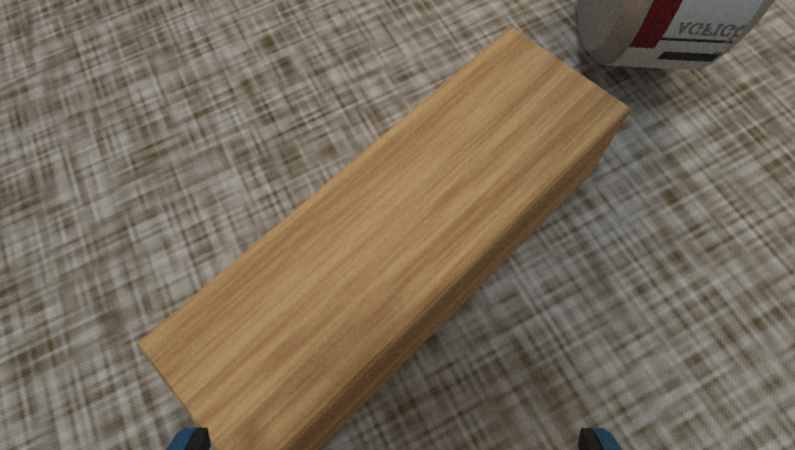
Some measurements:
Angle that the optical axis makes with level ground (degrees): 67
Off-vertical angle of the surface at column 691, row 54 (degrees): 18
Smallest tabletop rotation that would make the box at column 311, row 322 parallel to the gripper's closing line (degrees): 44
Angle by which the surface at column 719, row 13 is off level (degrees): 87
